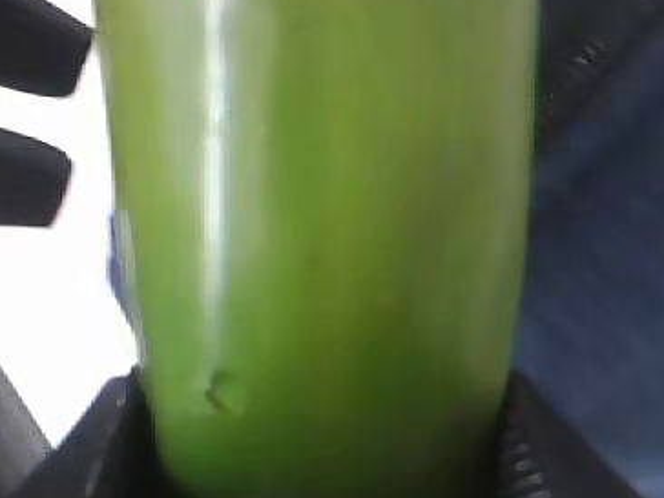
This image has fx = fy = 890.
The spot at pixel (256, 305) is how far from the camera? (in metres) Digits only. 0.083
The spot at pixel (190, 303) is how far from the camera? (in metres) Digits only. 0.086
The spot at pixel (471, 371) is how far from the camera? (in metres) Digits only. 0.093
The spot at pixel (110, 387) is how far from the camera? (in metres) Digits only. 0.108
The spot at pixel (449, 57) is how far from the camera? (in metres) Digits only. 0.078
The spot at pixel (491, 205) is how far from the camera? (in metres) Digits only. 0.087
